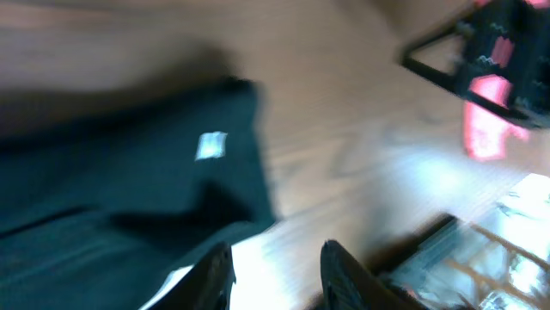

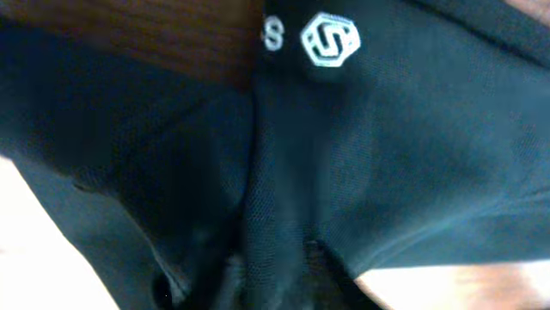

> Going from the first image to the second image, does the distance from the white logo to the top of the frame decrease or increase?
decrease
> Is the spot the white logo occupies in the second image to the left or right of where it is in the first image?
right
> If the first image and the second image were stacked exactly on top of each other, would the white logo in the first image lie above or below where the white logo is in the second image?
below
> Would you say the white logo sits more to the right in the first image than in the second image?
no
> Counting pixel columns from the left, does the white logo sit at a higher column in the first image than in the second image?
no
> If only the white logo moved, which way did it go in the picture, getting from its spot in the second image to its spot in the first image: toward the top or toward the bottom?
toward the bottom
